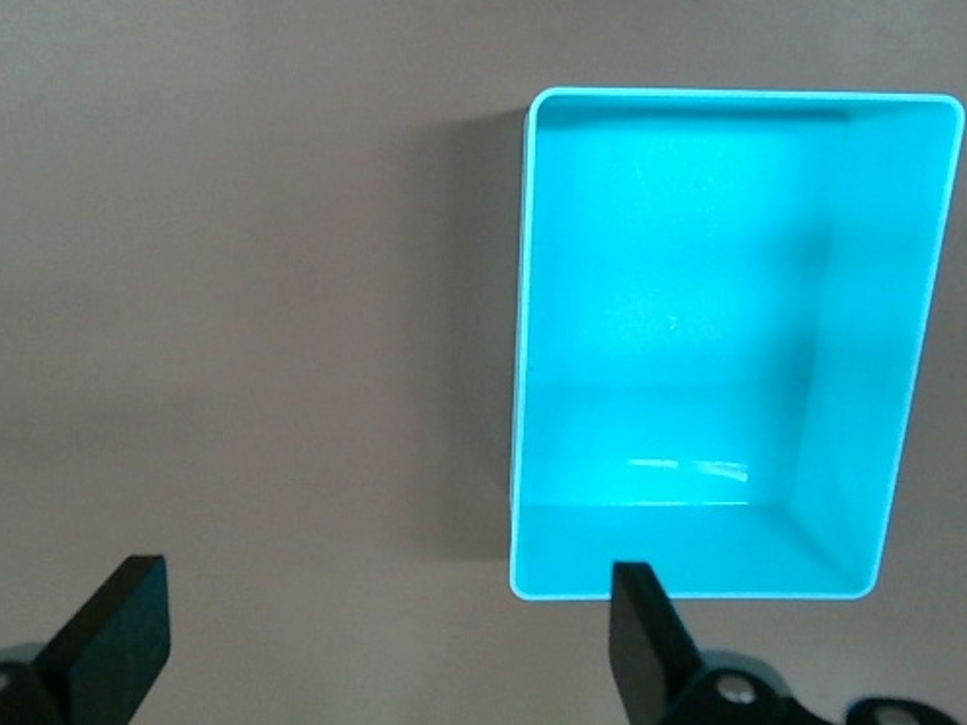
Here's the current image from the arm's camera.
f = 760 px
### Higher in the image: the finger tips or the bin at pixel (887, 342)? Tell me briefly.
In the image, the bin at pixel (887, 342) appears higher than the finger tips.

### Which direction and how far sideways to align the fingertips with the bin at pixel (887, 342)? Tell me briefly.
Probably 29.1 cm to the right.

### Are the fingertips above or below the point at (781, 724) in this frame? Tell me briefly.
In the frame, the fingertips are above the point at (781, 724).

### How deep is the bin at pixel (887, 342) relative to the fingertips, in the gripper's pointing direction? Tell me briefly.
30.7 cm more.

